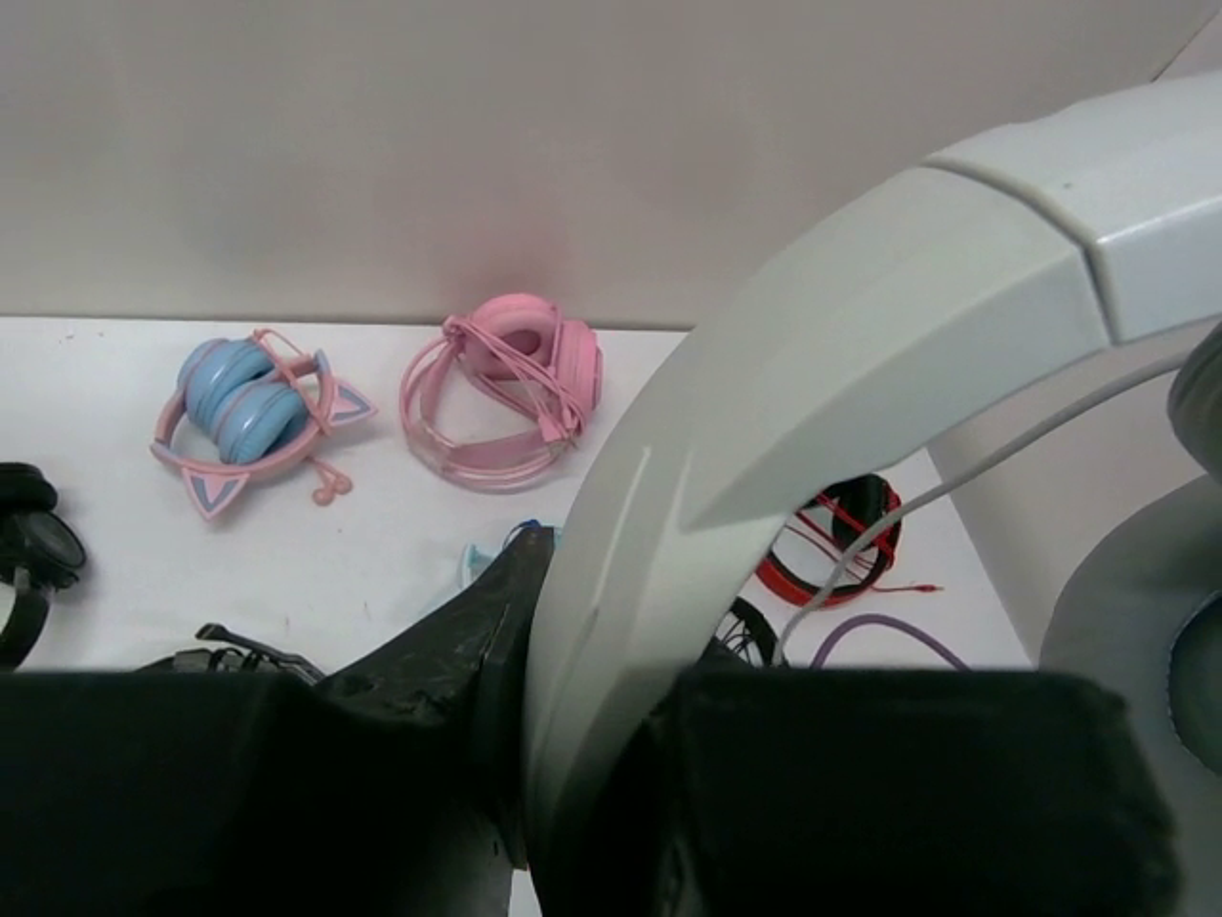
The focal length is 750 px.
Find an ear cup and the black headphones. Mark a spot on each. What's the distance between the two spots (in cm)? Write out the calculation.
Ear cup: at (260, 415), depth: about 62.5 cm
Black headphones: at (41, 549), depth: about 53.6 cm
Gap across the image: about 15.7 cm
Depth gap = 62.5 - 53.6 = 8.9 cm
Straight-line distance = sqrt(gap across the image^2 + depth gap^2) = sqrt(15.7^2 + 8.9^2) = 18.0 cm
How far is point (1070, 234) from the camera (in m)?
0.06
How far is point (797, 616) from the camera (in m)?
0.77
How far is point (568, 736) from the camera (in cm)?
8.1
